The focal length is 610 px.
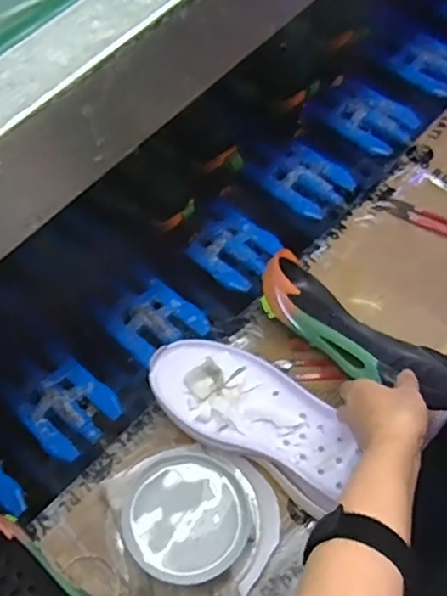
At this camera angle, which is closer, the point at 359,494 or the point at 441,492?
the point at 359,494

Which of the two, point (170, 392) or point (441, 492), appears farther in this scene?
point (441, 492)

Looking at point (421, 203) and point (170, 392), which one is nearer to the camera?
point (170, 392)

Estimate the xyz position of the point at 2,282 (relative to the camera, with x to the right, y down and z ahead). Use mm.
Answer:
(-274, -18, 756)

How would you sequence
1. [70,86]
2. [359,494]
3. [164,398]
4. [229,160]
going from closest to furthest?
[70,86], [359,494], [164,398], [229,160]

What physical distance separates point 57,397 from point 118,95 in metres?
0.396

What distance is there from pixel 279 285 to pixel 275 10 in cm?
25.1

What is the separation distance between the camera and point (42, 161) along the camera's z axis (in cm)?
33.8

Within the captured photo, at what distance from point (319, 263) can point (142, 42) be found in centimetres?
40.3

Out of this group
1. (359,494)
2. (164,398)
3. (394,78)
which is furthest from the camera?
(394,78)

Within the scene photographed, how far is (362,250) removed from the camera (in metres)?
0.714

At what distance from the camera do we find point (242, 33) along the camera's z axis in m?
0.410

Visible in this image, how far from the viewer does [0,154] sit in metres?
0.313

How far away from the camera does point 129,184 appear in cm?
71.3

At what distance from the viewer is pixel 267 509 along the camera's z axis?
57.1 cm

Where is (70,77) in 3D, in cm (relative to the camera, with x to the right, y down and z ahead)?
(-7.8, -11.1, 32.1)

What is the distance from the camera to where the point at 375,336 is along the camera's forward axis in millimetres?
622

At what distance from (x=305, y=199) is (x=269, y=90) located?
14.2 cm

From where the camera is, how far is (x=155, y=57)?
1.195 feet

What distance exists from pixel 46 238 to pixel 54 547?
1.267 feet

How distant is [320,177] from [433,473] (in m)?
0.737

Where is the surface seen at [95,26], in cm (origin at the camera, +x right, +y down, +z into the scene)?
(-6.8, -14.2, 33.7)

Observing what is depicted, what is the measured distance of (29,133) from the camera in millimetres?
321
